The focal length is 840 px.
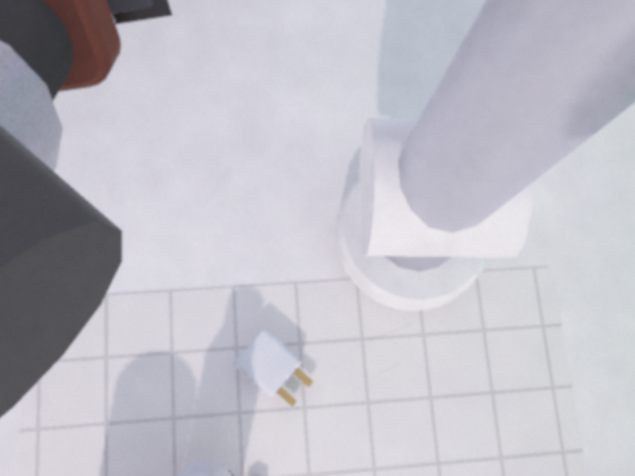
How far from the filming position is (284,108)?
2.704 ft

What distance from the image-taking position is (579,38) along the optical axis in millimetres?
297

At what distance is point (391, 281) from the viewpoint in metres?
0.745

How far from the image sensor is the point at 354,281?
769 mm

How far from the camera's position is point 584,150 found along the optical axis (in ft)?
2.729

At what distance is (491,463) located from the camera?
74.1cm

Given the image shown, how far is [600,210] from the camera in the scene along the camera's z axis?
815 millimetres
